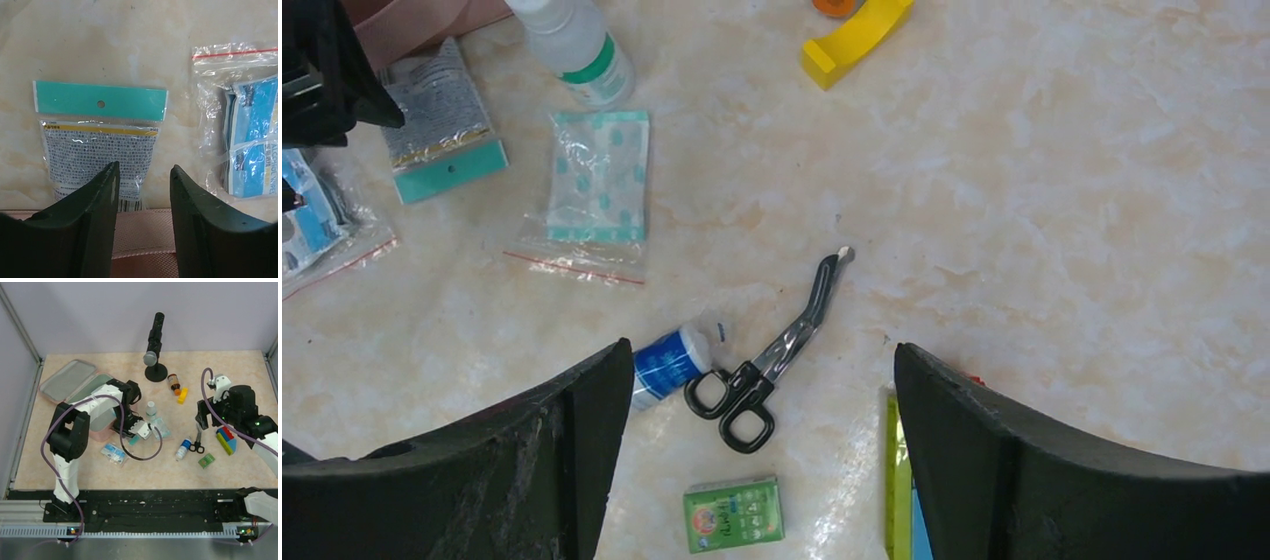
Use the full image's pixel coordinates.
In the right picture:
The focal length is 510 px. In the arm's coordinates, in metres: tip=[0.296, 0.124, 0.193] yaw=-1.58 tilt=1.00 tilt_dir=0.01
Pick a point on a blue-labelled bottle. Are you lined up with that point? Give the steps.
Blue-labelled bottle: pixel (672, 362)
Where the gripper would land if lowered vertically: (778, 351)
Offset right in the image ~ -0.061 m
Offset up in the image ~ -0.007 m
Image right, in the arm's axes = (cos(yaw), sin(yaw)) = (cos(-1.58), sin(-1.58)) = (-0.009, -1.000)
Image up, in the arm's axes = (-sin(yaw), cos(yaw)) = (1.000, -0.009)
Move = offset right * image right + offset up * image up = -0.061 * (-0.009, -1.000) + (-0.007) * (1.000, -0.009) = (-0.006, 0.061) m
New position = tip + move = (0.296, 0.124) + (-0.006, 0.061) = (0.290, 0.185) m
Distance to move = sqrt((-0.006)**2 + 0.061**2) = 0.061 m
Lined up (within 0.02 m)? 0.061 >= 0.02, so no
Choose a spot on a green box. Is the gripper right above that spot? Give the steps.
Green box: pixel (734, 513)
Where the gripper would land if lowered vertically: (778, 351)
Offset right in the image ~ -0.026 m
Offset up in the image ~ -0.097 m
Image right, in the arm's axes = (cos(yaw), sin(yaw)) = (cos(-1.58), sin(-1.58)) = (-0.009, -1.000)
Image up, in the arm's axes = (-sin(yaw), cos(yaw)) = (1.000, -0.009)
Move = offset right * image right + offset up * image up = -0.026 * (-0.009, -1.000) + (-0.097) * (1.000, -0.009) = (-0.097, 0.027) m
New position = tip + move = (0.296, 0.124) + (-0.097, 0.027) = (0.199, 0.151) m
Distance to move = sqrt((-0.097)**2 + 0.027**2) = 0.101 m
Lined up (within 0.02 m)? 0.101 >= 0.02, so no
